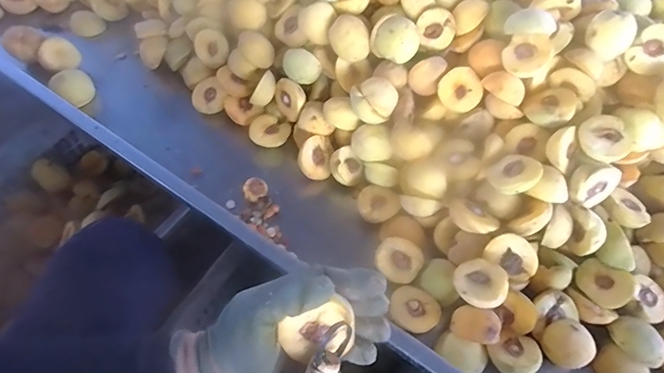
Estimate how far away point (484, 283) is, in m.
0.499
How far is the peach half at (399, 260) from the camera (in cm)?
54.9
